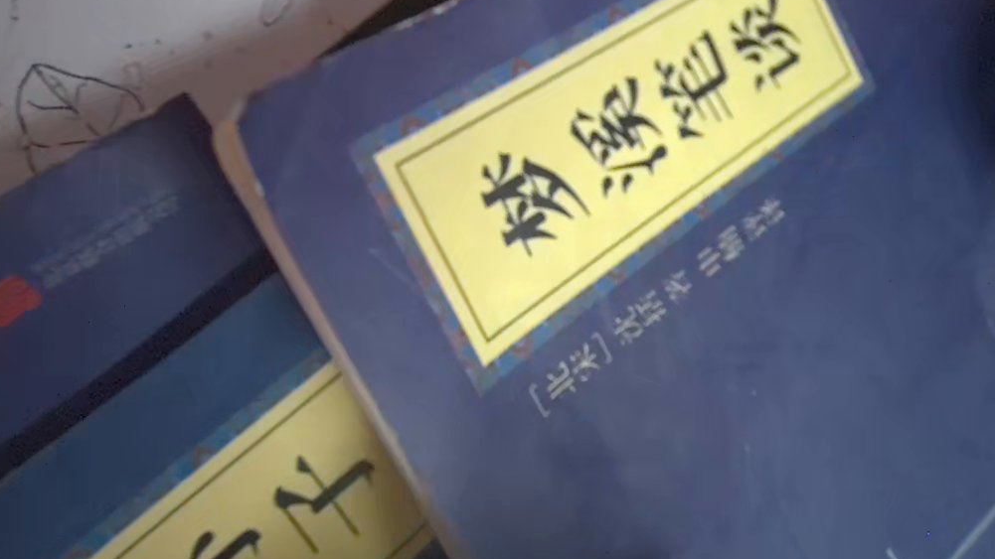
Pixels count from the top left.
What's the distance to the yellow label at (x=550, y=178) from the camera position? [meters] 0.102 m
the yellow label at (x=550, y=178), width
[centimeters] 3.1 cm
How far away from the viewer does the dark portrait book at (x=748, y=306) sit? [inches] 4.4 in
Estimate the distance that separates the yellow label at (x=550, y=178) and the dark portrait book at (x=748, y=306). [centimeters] 4.1 cm
